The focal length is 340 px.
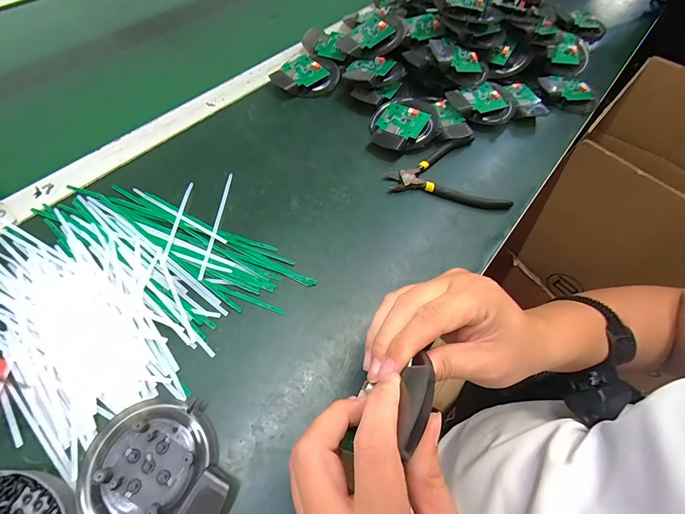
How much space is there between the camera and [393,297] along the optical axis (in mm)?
247

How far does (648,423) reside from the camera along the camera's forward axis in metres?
0.235

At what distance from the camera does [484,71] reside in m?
0.494

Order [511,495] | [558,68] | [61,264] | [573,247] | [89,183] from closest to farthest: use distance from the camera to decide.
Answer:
1. [511,495]
2. [61,264]
3. [89,183]
4. [558,68]
5. [573,247]

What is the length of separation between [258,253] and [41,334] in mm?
193

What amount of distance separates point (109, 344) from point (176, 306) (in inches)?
2.33

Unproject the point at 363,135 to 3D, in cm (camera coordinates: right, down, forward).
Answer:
(2.8, -16.4, 45.3)

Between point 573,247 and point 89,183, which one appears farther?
point 573,247

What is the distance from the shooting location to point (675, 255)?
0.675 metres

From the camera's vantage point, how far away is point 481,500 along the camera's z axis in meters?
0.295

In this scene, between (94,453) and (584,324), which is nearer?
(94,453)

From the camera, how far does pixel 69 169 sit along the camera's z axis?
39.1 centimetres

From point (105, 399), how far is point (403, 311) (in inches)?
9.67

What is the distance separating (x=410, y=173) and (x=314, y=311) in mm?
210

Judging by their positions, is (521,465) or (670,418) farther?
(521,465)

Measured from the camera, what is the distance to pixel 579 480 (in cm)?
24.6

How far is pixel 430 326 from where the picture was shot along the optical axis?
0.205 meters

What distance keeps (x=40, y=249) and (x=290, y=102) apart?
0.342 m

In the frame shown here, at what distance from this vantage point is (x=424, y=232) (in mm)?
382

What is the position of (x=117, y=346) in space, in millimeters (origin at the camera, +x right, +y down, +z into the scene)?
(-191, 76, 287)

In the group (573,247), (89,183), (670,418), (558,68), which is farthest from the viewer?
(573,247)

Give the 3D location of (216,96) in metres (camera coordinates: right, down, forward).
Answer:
(-0.178, -0.226, 0.475)

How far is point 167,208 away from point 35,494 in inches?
10.04
